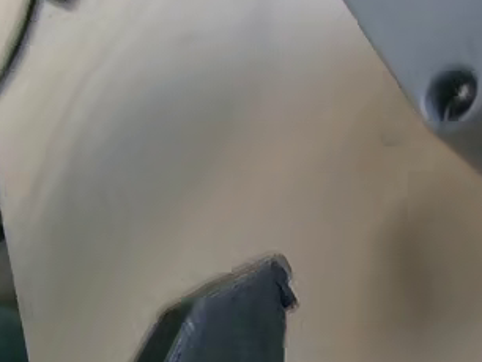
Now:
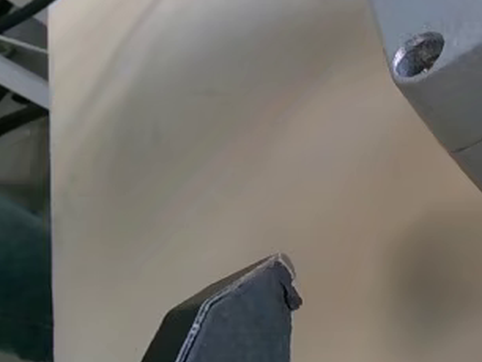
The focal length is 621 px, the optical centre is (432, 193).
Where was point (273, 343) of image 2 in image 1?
on the gripper
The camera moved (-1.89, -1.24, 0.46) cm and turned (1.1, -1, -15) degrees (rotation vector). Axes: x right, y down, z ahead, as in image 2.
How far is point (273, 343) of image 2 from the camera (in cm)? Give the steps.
Same point in image 1: it moves with the camera, so can't triangulate
Estimated depth ≈ 9.3 cm
